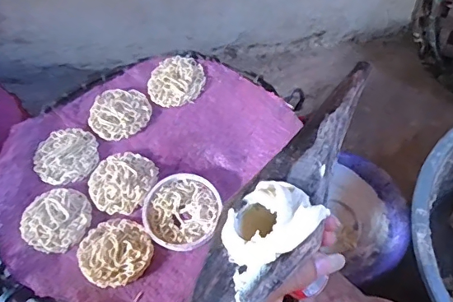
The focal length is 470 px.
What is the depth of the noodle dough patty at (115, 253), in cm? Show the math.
Endpoints: (76, 253), (154, 253)
Real size: about 8.4 cm
Size in pixels = 154 - 76 = 78 px
Distance = focal length * real size / size in pixels = 470 * 8.4 / 78 = 50.6 cm
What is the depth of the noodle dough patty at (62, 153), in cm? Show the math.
Endpoints: (33, 157), (99, 157)
Real size: about 8.2 cm
Size in pixels = 99 - 33 = 66 px
Distance = focal length * real size / size in pixels = 470 * 8.2 / 66 = 58.4 cm
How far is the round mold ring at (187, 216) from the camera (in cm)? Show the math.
Endpoints: (141, 211), (221, 211)
Real size: about 9.1 cm
Size in pixels = 221 - 141 = 80 px
Distance = focal length * real size / size in pixels = 470 * 9.1 / 80 = 53.5 cm
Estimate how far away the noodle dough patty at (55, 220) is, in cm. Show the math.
Endpoints: (20, 220), (91, 219)
Real size: about 8.2 cm
Size in pixels = sqrt((91 - 20)^2 + (220 - 219)^2) = 71 px
Distance = focal length * real size / size in pixels = 470 * 8.2 / 71 = 54.3 cm
